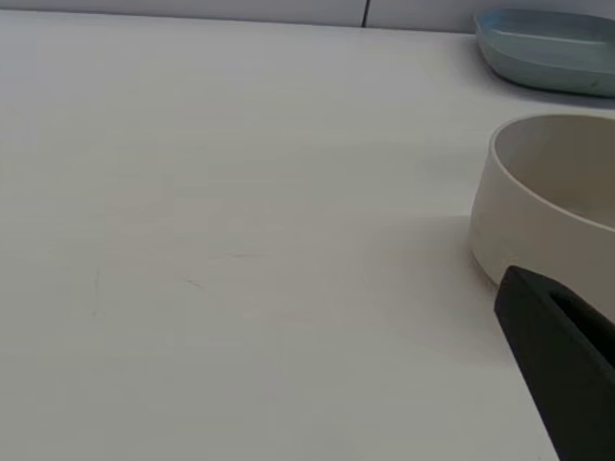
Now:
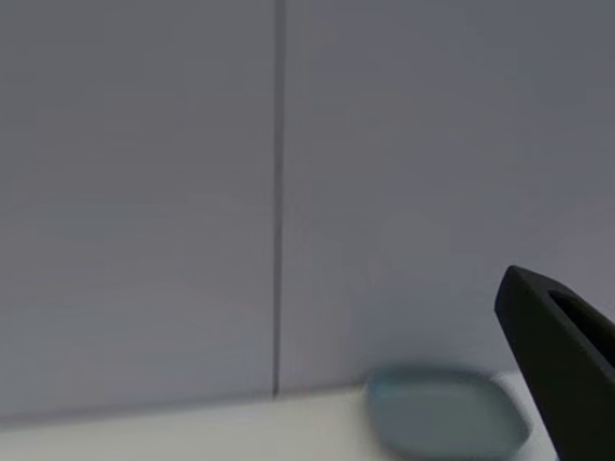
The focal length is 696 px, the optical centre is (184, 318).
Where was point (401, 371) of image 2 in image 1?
[519, 16]
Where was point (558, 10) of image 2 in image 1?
out of view
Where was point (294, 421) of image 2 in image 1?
[383, 47]
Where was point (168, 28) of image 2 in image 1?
out of view
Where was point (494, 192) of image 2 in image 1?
out of view
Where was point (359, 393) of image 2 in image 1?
[464, 34]
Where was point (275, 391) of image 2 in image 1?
[365, 24]
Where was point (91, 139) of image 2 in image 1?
out of view
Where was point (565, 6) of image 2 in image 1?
out of view
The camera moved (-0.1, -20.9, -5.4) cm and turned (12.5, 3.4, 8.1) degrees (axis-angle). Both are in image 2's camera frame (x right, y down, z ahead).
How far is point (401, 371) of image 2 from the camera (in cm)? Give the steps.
In image 1: (519, 16)
Lens distortion: small
Corrected for the turn = (519, 16) rotated by (-12.5, -3.4, -8.1) degrees = (417, 151)
Disparity in y = 151 - 371 = -220 px
Pixels from centre = 151 - 318 = -167 px
Depth = (focal length * move down - pixels from centre * move ahead) / disparity = (696 * (-20.9) - (-167) * (-5.4)) / (-220) = (-14546.4 - 901.8) / (-220) = -15448.2 / (-220) = 70.2 cm
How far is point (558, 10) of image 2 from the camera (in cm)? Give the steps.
In image 1: out of view, so can't triangulate
Depth by eye ~ 54.2 cm
